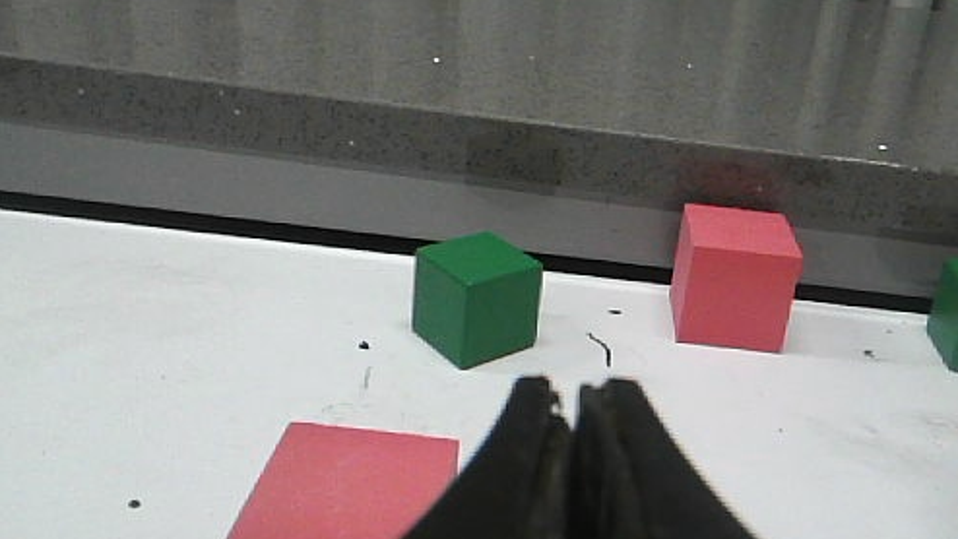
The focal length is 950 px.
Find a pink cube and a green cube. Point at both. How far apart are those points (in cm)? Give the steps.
Pink cube: at (737, 254), depth ≈ 50.4 cm
Green cube: at (476, 284), depth ≈ 46.0 cm
Offset in the image plane ≈ 13.4 cm
Depth offset = 50.4 - 46.0 = 4.4 cm
Straight-line distance = √(offset in the image plane² + depth offset²) = √(13.4² + 4.4²) = 14.1 cm
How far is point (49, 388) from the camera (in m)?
0.42
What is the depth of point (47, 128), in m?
0.57
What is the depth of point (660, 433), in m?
0.11
